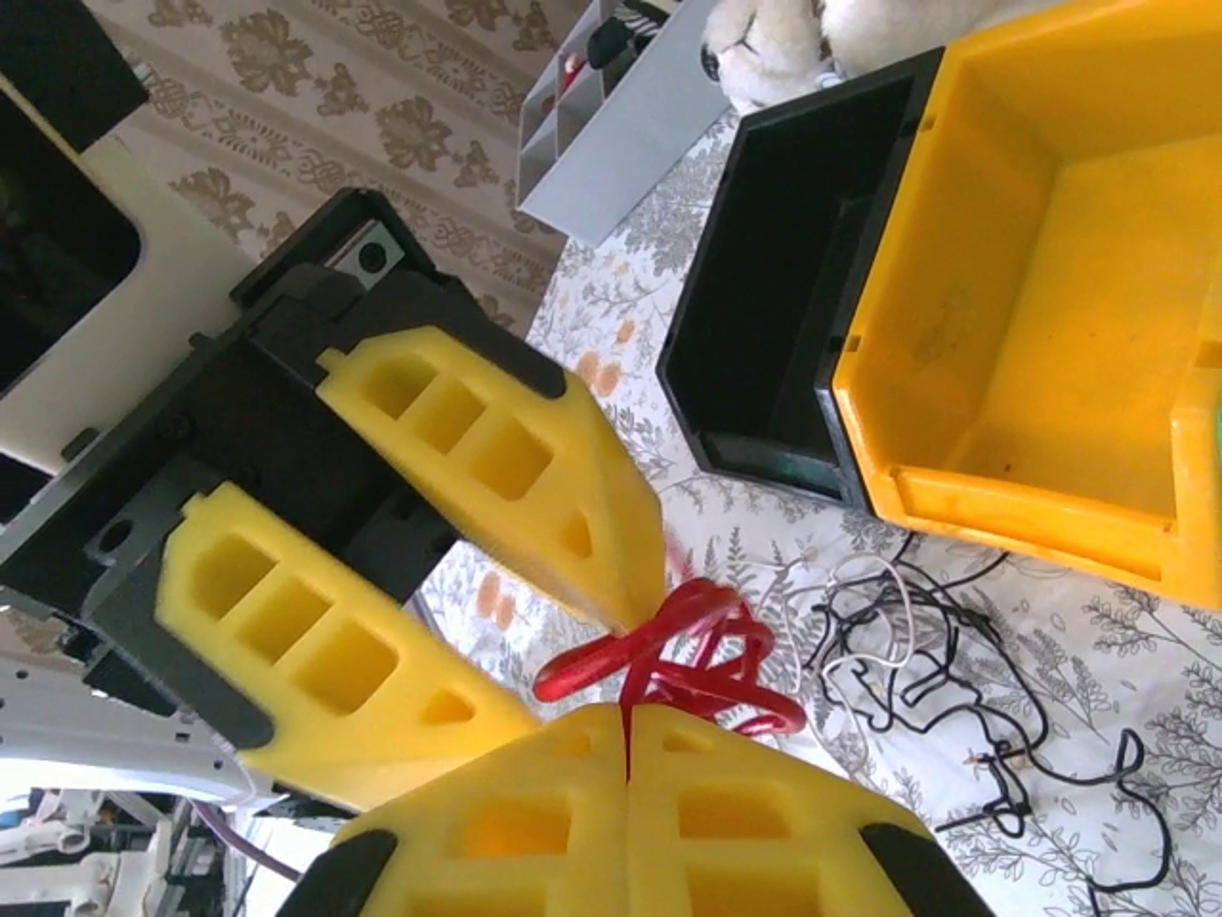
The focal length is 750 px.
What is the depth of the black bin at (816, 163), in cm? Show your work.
Real size ~ 18.0 cm
Edges: (756, 480), (817, 95)
Size in the image = sqrt((817 - 756)**2 + (480 - 95)**2) = 390 px
Distance = focal length * real size / size in the image = 750 * 18.0 / 390 = 34.6 cm
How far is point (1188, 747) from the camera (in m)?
0.223
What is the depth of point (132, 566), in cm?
10.6
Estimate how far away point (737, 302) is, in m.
0.386
